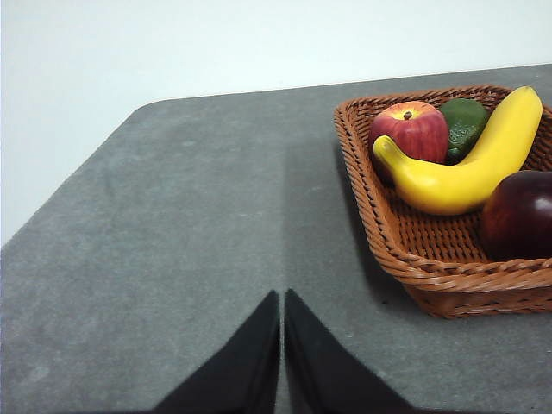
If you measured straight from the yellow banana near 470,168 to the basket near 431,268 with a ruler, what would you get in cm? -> 13.6 cm
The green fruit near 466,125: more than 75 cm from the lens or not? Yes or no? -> no
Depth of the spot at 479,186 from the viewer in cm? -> 29.9 cm
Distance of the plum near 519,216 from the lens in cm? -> 24.5 cm
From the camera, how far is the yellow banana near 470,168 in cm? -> 30.5 cm
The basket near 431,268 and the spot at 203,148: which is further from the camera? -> the spot at 203,148
